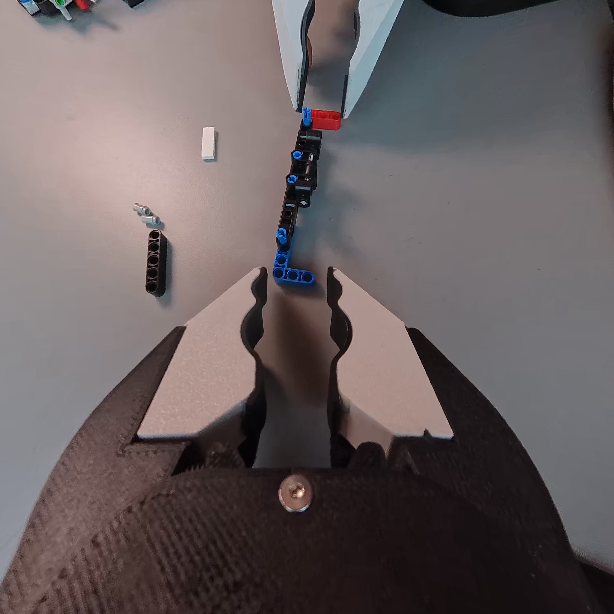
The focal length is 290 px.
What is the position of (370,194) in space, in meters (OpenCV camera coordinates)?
(0.039, -0.071, 0.175)

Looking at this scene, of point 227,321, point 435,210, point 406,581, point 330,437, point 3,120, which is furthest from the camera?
point 3,120

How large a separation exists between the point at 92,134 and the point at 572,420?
33.0cm

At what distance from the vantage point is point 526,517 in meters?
0.05

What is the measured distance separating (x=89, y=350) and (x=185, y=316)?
0.05 meters

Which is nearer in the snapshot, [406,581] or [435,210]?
[406,581]

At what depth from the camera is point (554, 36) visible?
20.3 centimetres

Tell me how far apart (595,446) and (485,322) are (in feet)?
0.23

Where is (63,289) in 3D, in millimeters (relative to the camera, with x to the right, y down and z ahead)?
(-143, -11, 162)

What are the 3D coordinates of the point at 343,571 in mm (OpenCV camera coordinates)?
(5, 38, 43)

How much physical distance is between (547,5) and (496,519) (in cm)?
34.1

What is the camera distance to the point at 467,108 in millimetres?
190

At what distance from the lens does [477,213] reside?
170mm

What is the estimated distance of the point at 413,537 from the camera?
0.05 metres

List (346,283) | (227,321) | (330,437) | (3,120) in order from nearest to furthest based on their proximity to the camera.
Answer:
(227,321), (346,283), (330,437), (3,120)

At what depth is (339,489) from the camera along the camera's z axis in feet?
0.17

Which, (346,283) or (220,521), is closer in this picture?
(220,521)

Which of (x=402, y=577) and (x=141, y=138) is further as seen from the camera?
(x=141, y=138)

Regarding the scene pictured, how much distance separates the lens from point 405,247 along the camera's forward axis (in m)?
0.17

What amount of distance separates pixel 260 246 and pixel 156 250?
0.06 meters

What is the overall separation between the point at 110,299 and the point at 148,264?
0.03 metres

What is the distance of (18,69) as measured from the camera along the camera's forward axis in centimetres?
20.5

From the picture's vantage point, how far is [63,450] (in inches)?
5.53
